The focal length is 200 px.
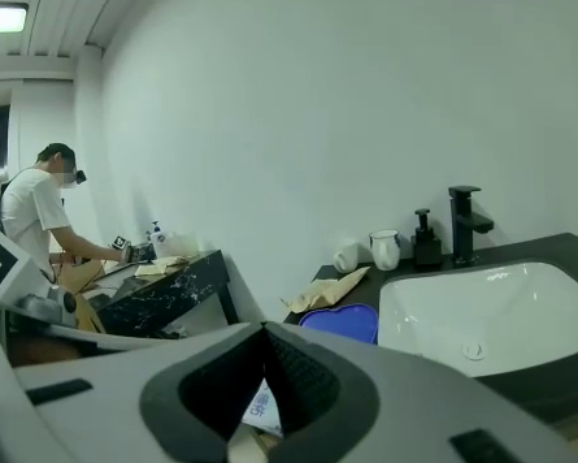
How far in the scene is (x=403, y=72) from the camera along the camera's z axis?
364 mm

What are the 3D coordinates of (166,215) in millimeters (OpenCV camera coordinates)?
(-614, -83, 874)

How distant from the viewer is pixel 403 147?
421mm

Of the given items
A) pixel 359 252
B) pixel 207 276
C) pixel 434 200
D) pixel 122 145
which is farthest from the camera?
pixel 122 145

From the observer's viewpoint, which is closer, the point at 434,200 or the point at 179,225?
the point at 434,200

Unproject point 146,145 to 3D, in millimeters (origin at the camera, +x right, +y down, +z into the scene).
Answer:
(-768, -478, 850)

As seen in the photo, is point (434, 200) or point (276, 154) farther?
point (276, 154)

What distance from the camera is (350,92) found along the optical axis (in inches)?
17.06

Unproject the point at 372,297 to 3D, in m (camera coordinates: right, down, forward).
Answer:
(0.163, 0.127, 0.364)

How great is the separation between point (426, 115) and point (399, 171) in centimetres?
14.9

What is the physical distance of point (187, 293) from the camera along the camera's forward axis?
0.602 metres

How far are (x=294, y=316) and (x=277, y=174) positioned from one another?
40.7cm

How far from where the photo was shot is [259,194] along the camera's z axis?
627mm

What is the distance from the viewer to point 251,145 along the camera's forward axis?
0.593m

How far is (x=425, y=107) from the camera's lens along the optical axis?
370 mm

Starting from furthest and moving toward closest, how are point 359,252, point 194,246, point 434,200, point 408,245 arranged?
point 194,246 > point 359,252 > point 408,245 > point 434,200

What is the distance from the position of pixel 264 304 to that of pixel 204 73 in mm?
952

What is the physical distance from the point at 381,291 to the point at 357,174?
291mm

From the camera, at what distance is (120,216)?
117.4 cm

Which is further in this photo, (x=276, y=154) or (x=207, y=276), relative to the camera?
(x=207, y=276)

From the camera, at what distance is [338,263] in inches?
19.41

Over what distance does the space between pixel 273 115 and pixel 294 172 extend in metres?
0.187

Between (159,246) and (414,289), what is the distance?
3.440ft
